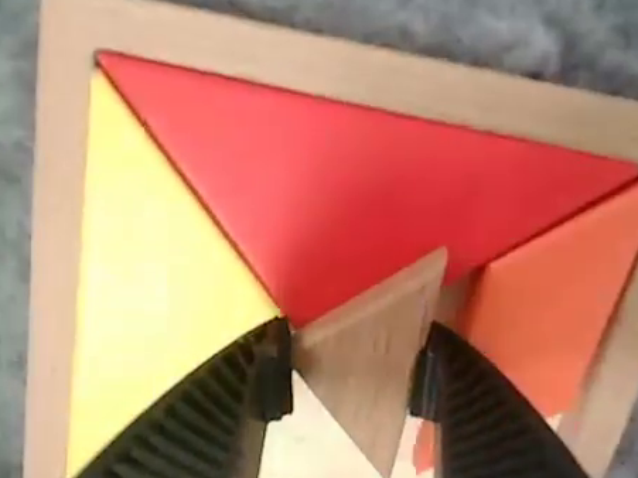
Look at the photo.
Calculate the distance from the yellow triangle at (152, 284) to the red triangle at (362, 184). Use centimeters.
My estimate is 4.7 cm.

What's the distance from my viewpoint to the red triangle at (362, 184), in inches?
The camera is 4.7 in from the red triangle at (362, 184).

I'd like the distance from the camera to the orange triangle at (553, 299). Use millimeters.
It's roughly 122 mm from the lens.

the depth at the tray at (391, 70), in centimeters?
Depth: 11.1 cm.

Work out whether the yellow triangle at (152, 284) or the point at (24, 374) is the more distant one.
The farther one is the point at (24, 374).

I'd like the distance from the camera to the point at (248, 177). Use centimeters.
Roughly 12.0 cm.

